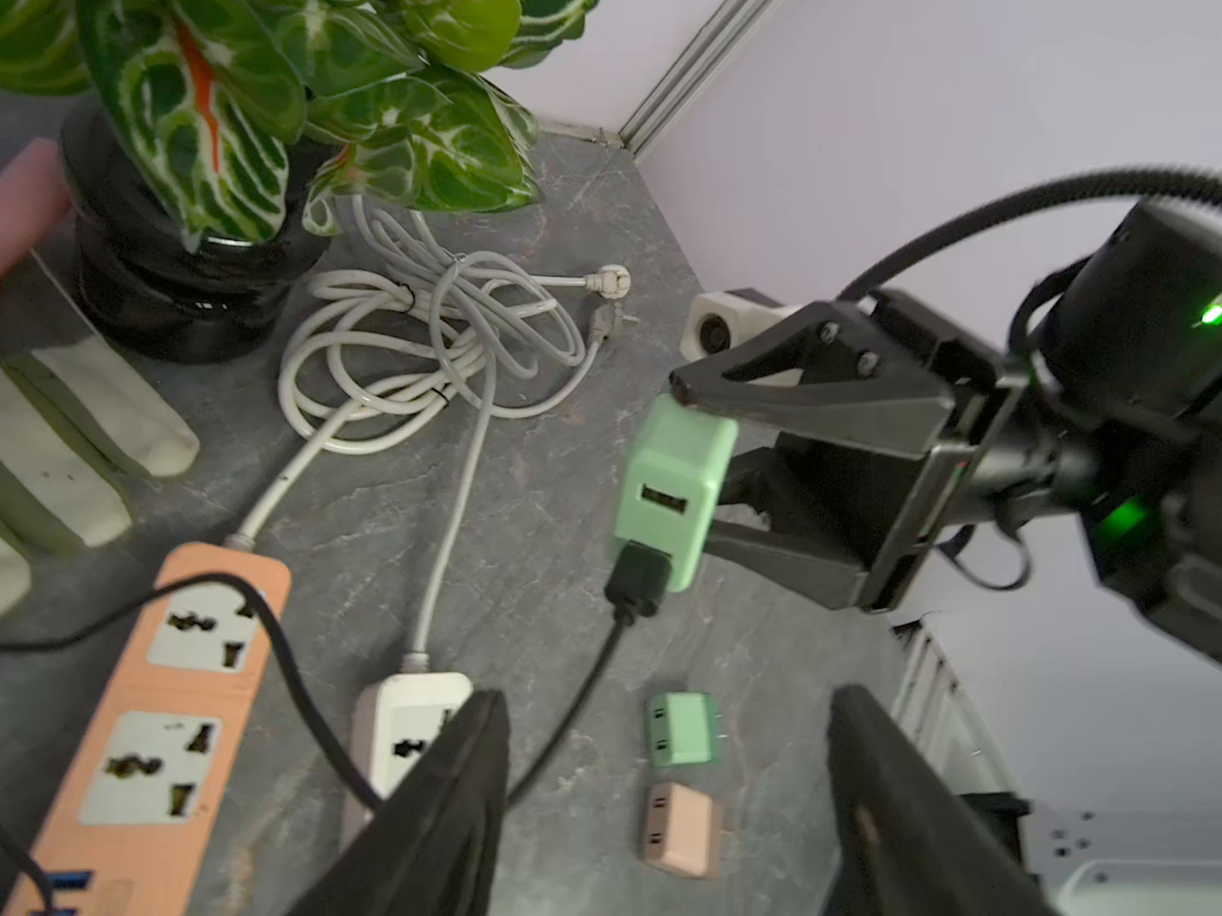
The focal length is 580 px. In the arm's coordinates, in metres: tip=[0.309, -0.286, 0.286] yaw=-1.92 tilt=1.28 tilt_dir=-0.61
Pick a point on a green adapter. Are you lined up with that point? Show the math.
Green adapter: pixel (679, 458)
Where the gripper would land, going straight down: (257, 848)
Offset right in the picture ~ 0.009 m
Offset up in the picture ~ 0.054 m
Picture right, in the arm's axes = (cos(yaw), sin(yaw)) = (cos(-1.92), sin(-1.92)) = (-0.342, -0.940)
Picture up, in the arm's axes = (-sin(yaw), cos(yaw)) = (0.940, -0.342)
Move = offset right * picture right + offset up * picture up = 0.009 * (-0.342, -0.940) + 0.054 * (0.940, -0.342) = (0.048, -0.027) m
New position = tip + move = (0.309, -0.286) + (0.048, -0.027) = (0.357, -0.313) m
Length of the move = sqrt(0.048**2 + (-0.027)**2) = 0.055 m
Lined up (within 0.02 m)? 0.055 >= 0.02, so no
